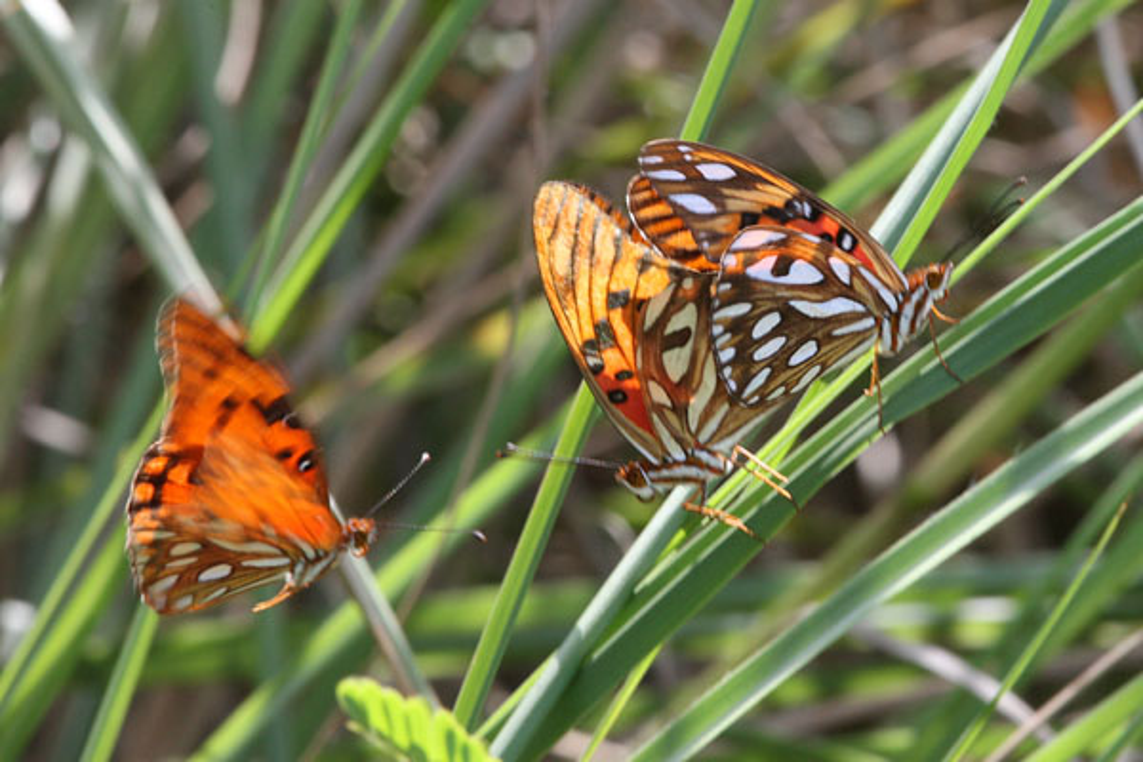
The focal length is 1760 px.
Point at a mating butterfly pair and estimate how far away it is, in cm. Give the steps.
Pixel: (713, 303)
Edge pixels: (553, 311), (945, 292)
Span in the image = sqrt((945 - 553)^2 + (311 - 292)^2) = 392 px
Physical span: about 4.6 cm
Depth = focal length * physical span / span in the image = 1760 * 4.6 / 392 = 20.7 cm
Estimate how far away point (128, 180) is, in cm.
23.0
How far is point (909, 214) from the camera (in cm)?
18.5
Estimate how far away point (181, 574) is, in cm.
20.3
